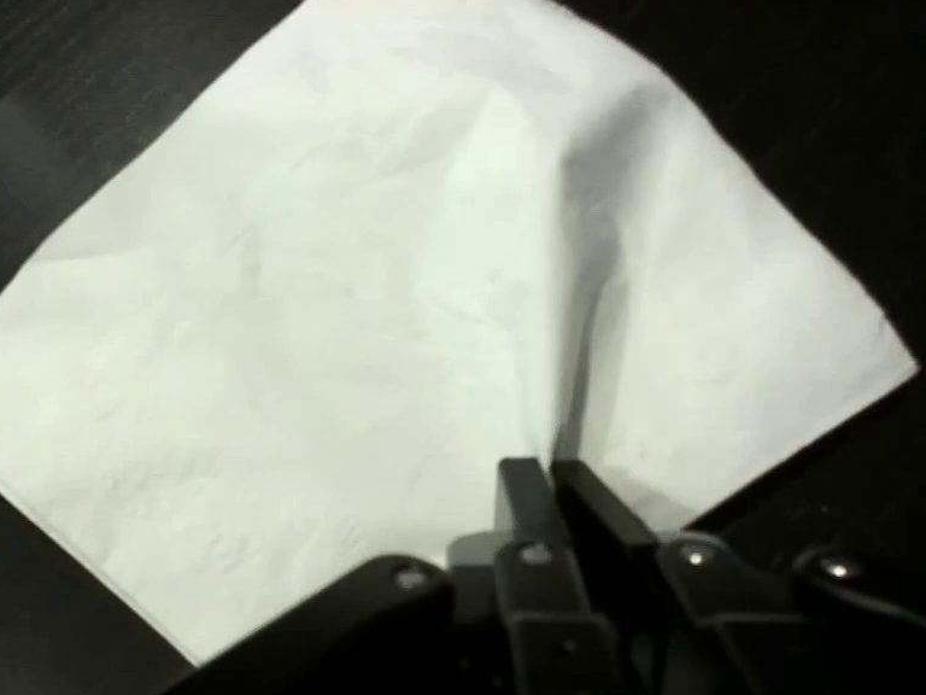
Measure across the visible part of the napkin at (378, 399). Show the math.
Actual span ≈ 16.4 cm
Edge pixels: (144, 618), (694, 105)
Span in pixels = √((694 − 144)² + (618 − 105)²) = 752 px
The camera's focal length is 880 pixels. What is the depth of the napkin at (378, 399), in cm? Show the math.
Depth = focal length × actual span / span in pixels = 880 × 16.4 / 752 = 19.2 cm
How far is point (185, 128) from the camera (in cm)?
21.3
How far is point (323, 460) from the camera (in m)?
0.185
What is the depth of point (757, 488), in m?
0.174
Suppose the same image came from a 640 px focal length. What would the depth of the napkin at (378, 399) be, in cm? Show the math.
Depth = focal length × actual span / span in pixels = 640 × 16.4 / 752 = 14.0 cm
